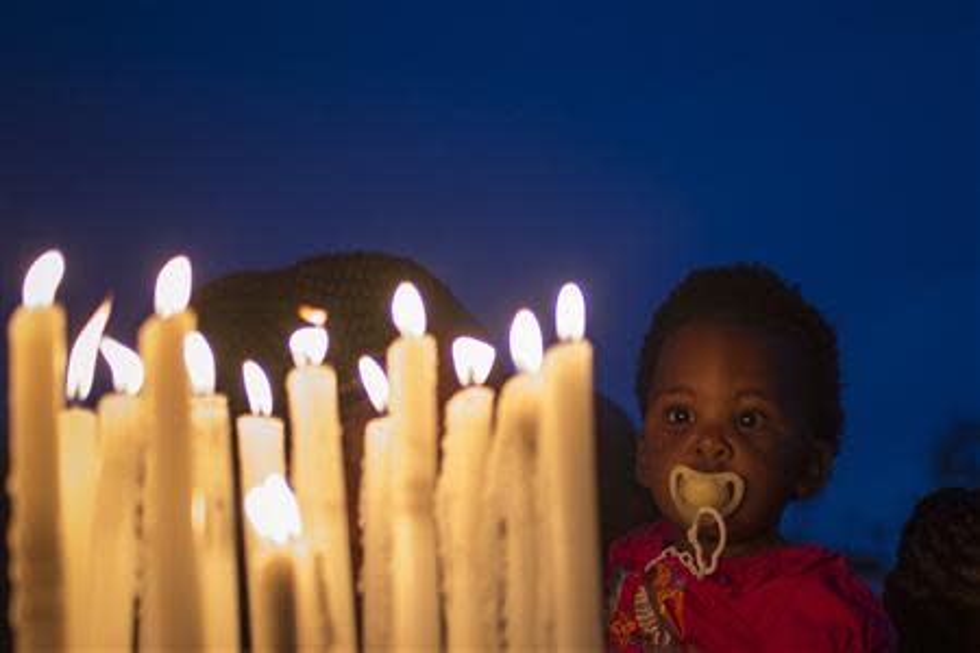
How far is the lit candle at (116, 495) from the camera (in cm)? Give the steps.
Edge pixels: (124, 344), (110, 652)
Real size ≈ 13.8 cm
Size in the image = √((124 − 110)² + (652 − 344)²) = 308 px
Focal length ≈ 2610 px
Depth = focal length × real size ÷ size in the image = 2610 × 13.8 ÷ 308 = 116.9 cm
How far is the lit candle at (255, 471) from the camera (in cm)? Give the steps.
Edge pixels: (253, 360), (271, 652)
Real size ≈ 14.3 cm
Size in the image = √((271 − 253)² + (652 − 360)²) = 293 px
Depth = focal length × real size ÷ size in the image = 2610 × 14.3 ÷ 293 = 127.4 cm
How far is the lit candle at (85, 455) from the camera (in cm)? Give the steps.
Edge pixels: (94, 310), (70, 652)
Real size ≈ 16.6 cm
Size in the image = √((94 − 70)² + (652 − 310)²) = 343 px
Depth = focal length × real size ÷ size in the image = 2610 × 16.6 ÷ 343 = 126.3 cm
